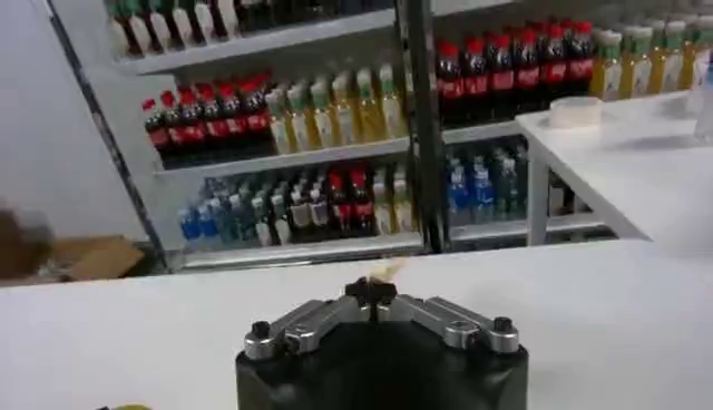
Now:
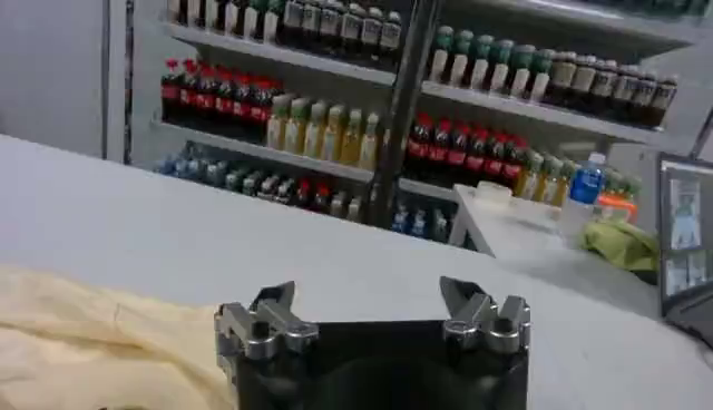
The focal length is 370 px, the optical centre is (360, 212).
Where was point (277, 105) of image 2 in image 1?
[273, 104]
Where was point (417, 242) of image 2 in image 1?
[517, 255]
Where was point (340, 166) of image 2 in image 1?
[368, 145]
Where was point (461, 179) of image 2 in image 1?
[521, 106]
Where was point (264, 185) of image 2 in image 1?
[294, 196]
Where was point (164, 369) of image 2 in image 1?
out of view
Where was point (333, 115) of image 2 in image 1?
[338, 89]
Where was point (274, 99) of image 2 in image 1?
[267, 99]
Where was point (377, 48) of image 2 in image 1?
out of view
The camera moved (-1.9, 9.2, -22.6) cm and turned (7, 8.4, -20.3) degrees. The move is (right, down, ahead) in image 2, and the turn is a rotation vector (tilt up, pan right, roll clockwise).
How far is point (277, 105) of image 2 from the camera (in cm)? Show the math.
Same point in image 1: (273, 104)
Lens distortion: small
Without the rotation = (273, 104) rotated by (-7, -8.4, 20.3) degrees = (254, 115)
Shift in x = 254 - 277 = -23 px
Pixels from centre = 254 - 360 = -106 px
Depth = (focal length * move right - pixels from centre * move ahead) / shift = (370 * (-1.9) - (-106) * (-22.6)) / (-23) = (-703 - 2395.6) / (-23) = -3098.6 / (-23) = 134.7 cm
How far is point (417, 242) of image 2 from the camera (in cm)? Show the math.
Same point in image 1: (517, 255)
Lens distortion: small
Without the rotation = (517, 255) rotated by (-7, -8.4, 20.3) degrees = (429, 340)
Shift in y = 340 - 242 = 98 px
Pixels from centre = 340 - 212 = 128 px
Depth = (focal length * move down - pixels from centre * move ahead) / shift = (370 * 9.2 - 128 * (-22.6)) / 98 = (3404 - (-2892.8)) / 98 = 6296.8 / 98 = 64.3 cm
